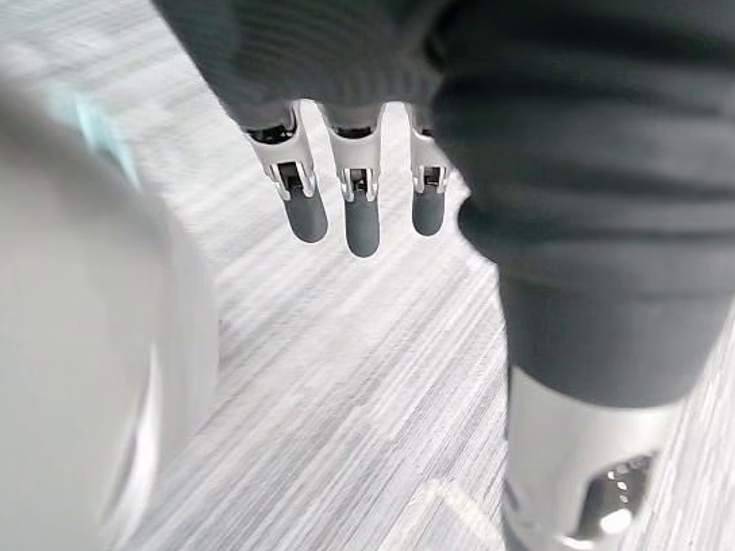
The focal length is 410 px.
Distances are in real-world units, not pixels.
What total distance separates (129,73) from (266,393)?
0.444 m

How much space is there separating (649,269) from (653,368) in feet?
0.046

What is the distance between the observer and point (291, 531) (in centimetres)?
55.3

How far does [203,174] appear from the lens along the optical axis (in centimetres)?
56.6

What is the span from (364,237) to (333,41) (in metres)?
0.080

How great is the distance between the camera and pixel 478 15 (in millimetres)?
50

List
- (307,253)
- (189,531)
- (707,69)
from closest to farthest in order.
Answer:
(707,69) < (189,531) < (307,253)

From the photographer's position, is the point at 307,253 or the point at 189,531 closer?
the point at 189,531

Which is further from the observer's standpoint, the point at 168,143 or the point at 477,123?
the point at 168,143

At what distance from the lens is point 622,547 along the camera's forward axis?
1.028m

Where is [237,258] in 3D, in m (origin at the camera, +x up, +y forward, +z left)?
(0.022, 0.571, 0.178)

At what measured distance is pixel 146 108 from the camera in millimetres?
545

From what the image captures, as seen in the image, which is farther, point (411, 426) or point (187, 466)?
point (411, 426)

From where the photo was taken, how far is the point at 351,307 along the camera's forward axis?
65.4 cm

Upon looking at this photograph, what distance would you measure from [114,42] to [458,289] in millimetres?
638

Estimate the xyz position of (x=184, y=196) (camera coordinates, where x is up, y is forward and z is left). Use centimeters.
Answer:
(10.1, 54.9, 23.6)

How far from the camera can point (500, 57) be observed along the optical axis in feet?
0.165

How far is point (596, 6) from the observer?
0.042 metres

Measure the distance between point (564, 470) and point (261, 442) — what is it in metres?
0.557

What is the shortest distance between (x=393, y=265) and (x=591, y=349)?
658 mm

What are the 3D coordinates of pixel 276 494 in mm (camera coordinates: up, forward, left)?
(-301, 549, 125)

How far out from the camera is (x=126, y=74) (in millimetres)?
541

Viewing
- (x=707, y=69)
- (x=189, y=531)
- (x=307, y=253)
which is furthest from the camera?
(x=307, y=253)
